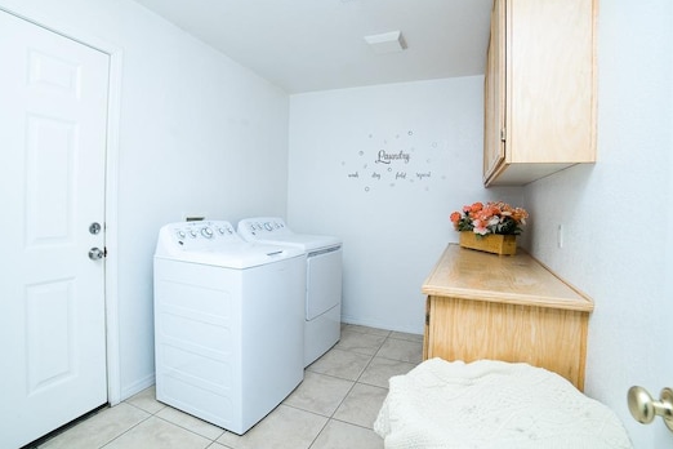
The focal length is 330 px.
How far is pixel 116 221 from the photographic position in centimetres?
179

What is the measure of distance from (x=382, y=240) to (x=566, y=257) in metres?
1.83

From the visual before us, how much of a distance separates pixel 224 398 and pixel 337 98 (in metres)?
2.71

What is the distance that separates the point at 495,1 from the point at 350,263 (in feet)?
7.71

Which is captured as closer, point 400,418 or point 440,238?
point 400,418

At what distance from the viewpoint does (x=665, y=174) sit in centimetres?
74

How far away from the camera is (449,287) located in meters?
1.25

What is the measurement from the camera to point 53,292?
1.57 metres

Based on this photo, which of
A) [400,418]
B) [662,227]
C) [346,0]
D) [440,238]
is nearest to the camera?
[662,227]

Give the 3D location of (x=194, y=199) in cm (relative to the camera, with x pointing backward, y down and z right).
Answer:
(-230, -18, -101)

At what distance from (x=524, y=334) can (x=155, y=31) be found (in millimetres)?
2501

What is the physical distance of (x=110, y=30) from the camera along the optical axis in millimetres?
1708

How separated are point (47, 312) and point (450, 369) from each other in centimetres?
181

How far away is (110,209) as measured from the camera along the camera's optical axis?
1.77 metres

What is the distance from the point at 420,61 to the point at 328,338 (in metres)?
2.32

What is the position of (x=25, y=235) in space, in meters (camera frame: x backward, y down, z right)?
(-1.45, 0.05, -1.42)

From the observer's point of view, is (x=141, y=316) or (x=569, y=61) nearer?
(x=569, y=61)

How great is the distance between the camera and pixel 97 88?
168 centimetres

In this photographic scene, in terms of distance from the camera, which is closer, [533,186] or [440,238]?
[533,186]

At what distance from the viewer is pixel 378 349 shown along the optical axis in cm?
277

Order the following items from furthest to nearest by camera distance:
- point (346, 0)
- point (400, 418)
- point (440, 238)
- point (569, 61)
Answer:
point (440, 238) → point (346, 0) → point (569, 61) → point (400, 418)

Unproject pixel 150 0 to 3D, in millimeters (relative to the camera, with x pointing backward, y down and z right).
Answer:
(-1814, -1299, -1082)

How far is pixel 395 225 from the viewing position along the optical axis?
10.3 feet
